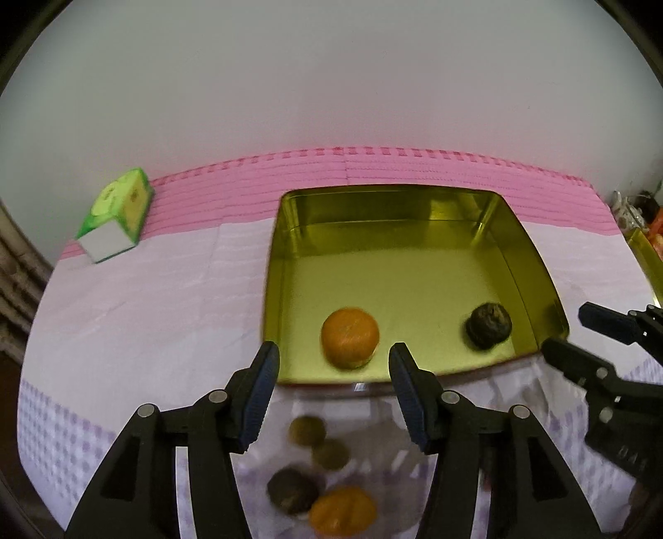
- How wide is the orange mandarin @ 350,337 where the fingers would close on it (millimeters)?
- Probably around 41 millimeters.
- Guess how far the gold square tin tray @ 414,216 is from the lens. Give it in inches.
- It's roughly 10 inches from the lens.
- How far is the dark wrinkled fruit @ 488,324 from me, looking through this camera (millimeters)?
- 175 millimeters, roughly.
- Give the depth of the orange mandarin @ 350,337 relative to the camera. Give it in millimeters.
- 169 millimeters from the camera.
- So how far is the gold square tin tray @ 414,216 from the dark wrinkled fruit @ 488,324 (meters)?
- 0.14 meters
